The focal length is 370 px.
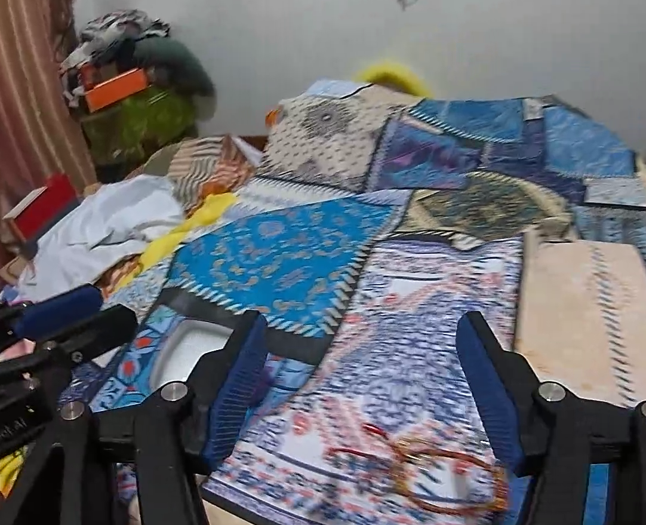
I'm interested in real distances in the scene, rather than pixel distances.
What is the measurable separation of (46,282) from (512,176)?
97.5cm

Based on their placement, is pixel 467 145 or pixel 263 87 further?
pixel 263 87

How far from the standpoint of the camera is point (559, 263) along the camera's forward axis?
0.329 m

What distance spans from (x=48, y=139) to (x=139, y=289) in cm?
161.2

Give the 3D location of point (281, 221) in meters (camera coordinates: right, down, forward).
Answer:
(-0.054, -0.053, 0.475)

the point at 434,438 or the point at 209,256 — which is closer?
the point at 434,438

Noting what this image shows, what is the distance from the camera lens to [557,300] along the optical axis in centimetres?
28.9

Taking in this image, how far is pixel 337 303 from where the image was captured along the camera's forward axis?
36.2 cm

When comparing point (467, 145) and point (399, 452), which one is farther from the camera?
point (467, 145)

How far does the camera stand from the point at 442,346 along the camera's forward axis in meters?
0.255

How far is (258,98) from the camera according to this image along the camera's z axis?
1627 mm

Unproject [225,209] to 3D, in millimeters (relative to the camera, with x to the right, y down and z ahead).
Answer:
(-182, -96, 665)

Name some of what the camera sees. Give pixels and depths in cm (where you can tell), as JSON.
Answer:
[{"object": "tray", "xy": [185, 346], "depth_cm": 32.0}, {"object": "bracelets", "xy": [447, 472]}]

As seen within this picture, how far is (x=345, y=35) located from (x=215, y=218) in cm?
110.8

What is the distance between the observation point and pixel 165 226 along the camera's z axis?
805 millimetres

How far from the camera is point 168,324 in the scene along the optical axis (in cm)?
36.3

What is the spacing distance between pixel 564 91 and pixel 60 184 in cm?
194.7

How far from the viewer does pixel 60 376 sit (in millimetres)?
113
